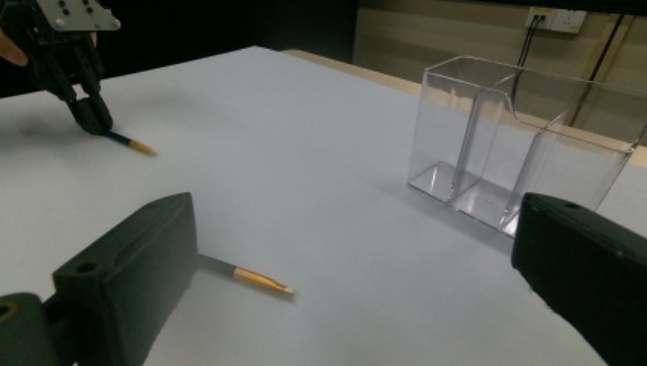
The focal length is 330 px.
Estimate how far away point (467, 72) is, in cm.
26.4
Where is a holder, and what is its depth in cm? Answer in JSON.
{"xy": [524, 130], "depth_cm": 19.9}
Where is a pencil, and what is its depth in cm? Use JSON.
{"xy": [243, 275], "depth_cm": 20.7}
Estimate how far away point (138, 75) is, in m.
0.55
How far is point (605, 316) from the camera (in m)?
0.07
